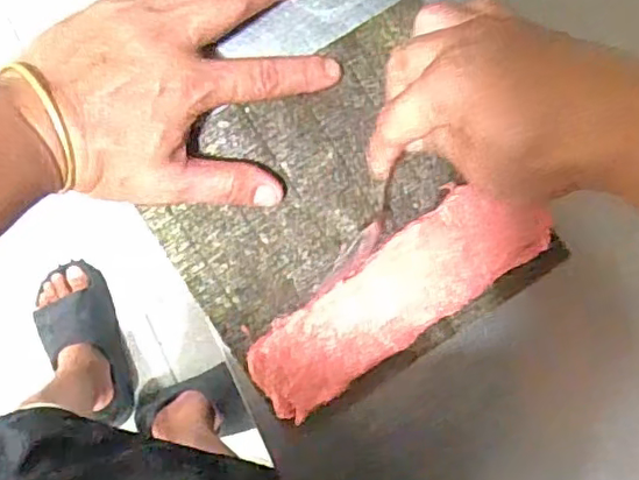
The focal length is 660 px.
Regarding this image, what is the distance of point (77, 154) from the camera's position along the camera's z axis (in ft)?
1.086

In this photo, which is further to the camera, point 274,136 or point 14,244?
point 14,244

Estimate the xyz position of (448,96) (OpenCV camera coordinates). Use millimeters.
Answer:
(59, -65, 300)

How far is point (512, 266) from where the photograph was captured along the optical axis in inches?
15.46

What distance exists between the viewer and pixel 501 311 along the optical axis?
1.341 feet

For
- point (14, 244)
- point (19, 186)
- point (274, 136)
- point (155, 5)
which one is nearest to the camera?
point (19, 186)

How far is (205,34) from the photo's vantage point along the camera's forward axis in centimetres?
34.7

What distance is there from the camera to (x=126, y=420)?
1.111 metres

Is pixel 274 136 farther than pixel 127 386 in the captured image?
No

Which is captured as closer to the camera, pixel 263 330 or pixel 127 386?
pixel 263 330

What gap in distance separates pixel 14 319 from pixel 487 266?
93.9 centimetres

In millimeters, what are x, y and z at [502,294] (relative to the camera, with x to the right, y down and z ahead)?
(112, 33, 403)

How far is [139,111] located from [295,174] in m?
0.095

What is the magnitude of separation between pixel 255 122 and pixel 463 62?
13.4 cm

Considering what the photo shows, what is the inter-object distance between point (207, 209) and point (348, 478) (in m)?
0.183

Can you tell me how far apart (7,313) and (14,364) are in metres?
0.082

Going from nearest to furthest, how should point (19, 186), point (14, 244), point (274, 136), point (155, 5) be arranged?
point (19, 186) < point (155, 5) < point (274, 136) < point (14, 244)

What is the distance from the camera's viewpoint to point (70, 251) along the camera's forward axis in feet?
3.818

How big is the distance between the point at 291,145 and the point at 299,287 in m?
0.082

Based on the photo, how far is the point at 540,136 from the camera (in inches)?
11.15

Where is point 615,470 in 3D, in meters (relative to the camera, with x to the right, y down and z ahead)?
(0.198, 0.154, 0.435)

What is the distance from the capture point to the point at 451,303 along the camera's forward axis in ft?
1.281

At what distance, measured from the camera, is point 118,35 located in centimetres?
33.9
